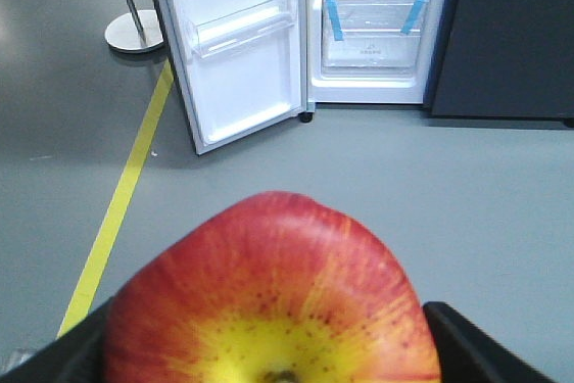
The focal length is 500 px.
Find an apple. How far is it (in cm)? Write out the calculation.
Location: (269, 345)
Endpoints: (106, 331), (429, 331)
Apparent span = 429 - 106 = 323 px
True span ≈ 6.3 cm
Distance = focal length × true span / apparent span = 500 × 6.3 / 323 = 9.8 cm
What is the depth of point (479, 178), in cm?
144.2
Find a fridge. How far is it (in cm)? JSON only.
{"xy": [262, 49], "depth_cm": 134.4}
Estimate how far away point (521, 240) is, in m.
1.304
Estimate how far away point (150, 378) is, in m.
0.091
